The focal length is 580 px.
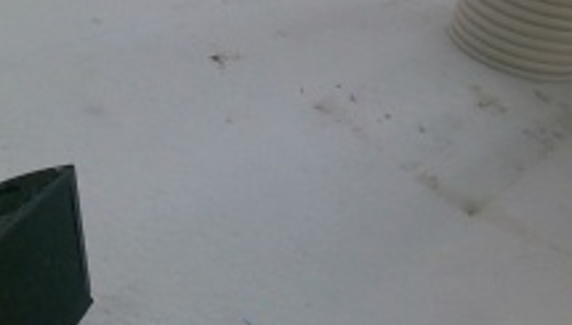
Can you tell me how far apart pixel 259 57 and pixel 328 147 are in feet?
0.214

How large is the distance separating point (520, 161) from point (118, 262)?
6.07 inches

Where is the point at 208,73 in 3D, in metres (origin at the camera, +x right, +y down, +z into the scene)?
(-0.031, -0.036, 0.238)

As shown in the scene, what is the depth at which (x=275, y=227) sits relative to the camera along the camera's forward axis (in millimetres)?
173

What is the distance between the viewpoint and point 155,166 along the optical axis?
187 millimetres

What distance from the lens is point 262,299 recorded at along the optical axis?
0.151 meters

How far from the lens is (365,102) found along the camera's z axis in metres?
0.238

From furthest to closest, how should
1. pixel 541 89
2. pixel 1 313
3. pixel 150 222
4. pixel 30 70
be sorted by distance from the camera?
pixel 541 89
pixel 30 70
pixel 150 222
pixel 1 313

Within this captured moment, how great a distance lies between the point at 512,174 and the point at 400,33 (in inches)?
4.30

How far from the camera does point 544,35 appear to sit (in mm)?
262

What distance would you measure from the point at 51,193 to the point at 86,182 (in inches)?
3.89

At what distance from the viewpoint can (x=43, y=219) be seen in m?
0.079

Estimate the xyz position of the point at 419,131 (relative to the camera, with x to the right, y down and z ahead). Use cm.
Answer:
(5.2, -1.2, 22.8)

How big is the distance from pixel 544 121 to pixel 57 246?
223mm

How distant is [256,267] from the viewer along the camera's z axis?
0.160m

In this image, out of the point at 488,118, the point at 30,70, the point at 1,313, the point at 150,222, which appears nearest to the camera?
the point at 1,313

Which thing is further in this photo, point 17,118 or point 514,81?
point 514,81

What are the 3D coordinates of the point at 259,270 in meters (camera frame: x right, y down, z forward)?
(-0.007, 0.030, 0.159)

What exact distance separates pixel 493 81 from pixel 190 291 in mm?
187

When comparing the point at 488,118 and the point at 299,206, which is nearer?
the point at 299,206

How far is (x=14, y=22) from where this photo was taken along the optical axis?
24.5cm

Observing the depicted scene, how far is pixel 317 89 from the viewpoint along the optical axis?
241mm

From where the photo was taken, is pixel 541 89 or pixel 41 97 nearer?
pixel 41 97
